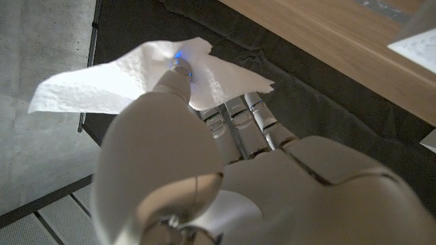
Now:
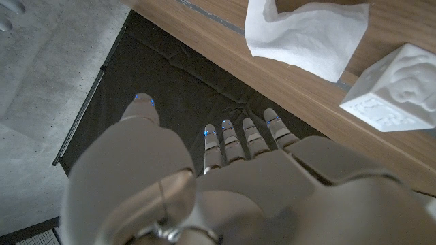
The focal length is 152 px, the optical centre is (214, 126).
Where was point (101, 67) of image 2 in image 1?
[93, 24]
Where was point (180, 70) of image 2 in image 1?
[179, 16]
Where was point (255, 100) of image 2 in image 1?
[270, 44]
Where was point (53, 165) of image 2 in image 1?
[79, 131]
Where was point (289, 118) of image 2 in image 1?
[310, 62]
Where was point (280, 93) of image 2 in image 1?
[301, 32]
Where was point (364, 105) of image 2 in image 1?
[426, 43]
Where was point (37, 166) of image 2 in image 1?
[66, 134]
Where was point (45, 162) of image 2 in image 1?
[72, 129]
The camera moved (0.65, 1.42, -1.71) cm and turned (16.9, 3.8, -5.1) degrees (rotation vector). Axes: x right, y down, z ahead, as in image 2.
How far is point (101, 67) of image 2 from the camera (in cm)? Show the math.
In image 1: (93, 24)
Lens distortion: small, but non-square pixels can throw off triangulation
Depth: about 76.6 cm
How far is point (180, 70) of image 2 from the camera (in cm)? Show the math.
In image 1: (179, 16)
Lens distortion: small, but non-square pixels can throw off triangulation
Depth: about 63.7 cm
